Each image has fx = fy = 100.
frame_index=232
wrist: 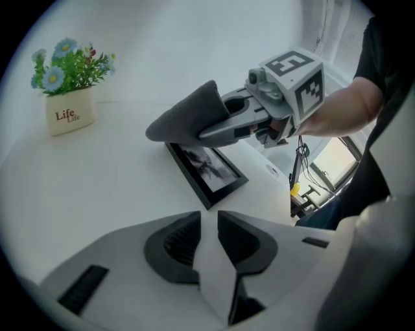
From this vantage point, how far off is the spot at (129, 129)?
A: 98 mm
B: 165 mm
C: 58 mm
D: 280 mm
B
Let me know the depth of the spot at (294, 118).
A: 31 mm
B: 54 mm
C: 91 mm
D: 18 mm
C
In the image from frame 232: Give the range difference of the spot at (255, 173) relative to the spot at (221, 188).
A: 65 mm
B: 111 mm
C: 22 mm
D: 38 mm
B
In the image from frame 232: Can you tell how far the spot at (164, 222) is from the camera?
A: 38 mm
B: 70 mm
B
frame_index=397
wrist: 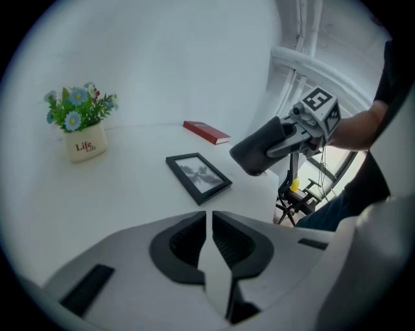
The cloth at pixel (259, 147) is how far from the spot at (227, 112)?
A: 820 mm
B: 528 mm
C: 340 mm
A
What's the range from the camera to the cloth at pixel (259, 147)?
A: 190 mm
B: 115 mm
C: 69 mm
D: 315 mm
A
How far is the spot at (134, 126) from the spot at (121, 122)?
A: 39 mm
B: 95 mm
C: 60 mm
C
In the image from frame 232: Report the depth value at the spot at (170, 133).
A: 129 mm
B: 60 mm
A
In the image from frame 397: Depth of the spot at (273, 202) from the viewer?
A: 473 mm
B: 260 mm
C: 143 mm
B
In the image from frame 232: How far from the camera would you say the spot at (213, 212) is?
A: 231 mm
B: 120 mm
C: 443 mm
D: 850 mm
B
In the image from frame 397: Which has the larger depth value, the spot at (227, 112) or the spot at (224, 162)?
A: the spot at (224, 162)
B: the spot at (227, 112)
B
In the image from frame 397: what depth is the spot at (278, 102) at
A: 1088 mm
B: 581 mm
A
